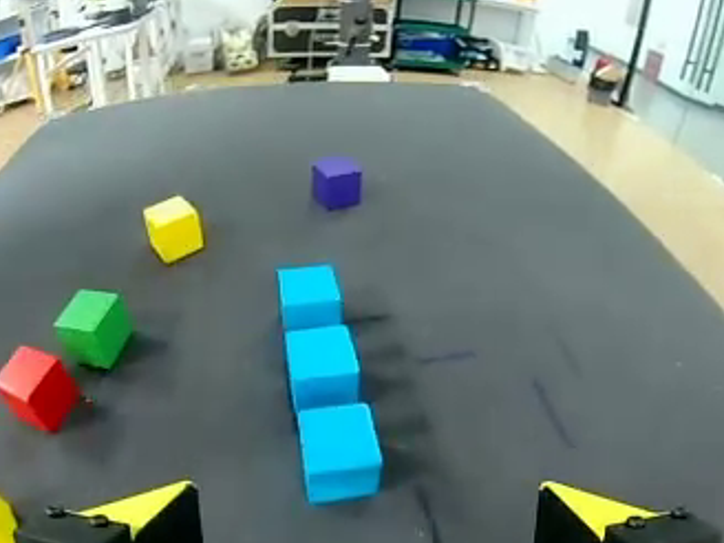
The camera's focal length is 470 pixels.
I'm trying to figure out the layout here. Is the green cube located at column 93, row 325 on the left or the right of the light-blue cube located at column 338, row 435 in the photo?
Left.
The yellow cube located at column 173, row 221 needs to end up where the light-blue cube located at column 338, row 435 is; how far left/right, up/down and forward/back should it go by the camera's axes? Roughly is fine.
12 cm to the right, then 11 cm down, then 10 cm back.
Going by the image alone, is the red cube located at column 34, row 385 on the right or the left of the yellow cube located at column 173, row 221?
Left.
